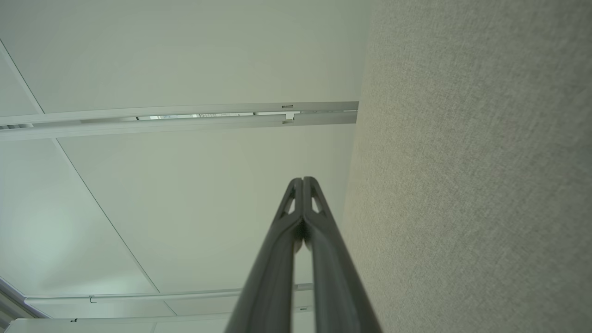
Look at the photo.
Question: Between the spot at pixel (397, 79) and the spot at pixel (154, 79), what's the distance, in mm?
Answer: approx 640 mm

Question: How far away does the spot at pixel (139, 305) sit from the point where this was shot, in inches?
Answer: It's roughly 47.0 in from the lens.

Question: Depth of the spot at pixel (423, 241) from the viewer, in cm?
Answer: The camera is 20.8 cm from the spot at pixel (423, 241).

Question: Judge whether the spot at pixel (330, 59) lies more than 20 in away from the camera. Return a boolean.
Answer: true

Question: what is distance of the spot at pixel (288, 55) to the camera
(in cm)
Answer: 62.4 cm.

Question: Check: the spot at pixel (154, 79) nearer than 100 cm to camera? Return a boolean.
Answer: true

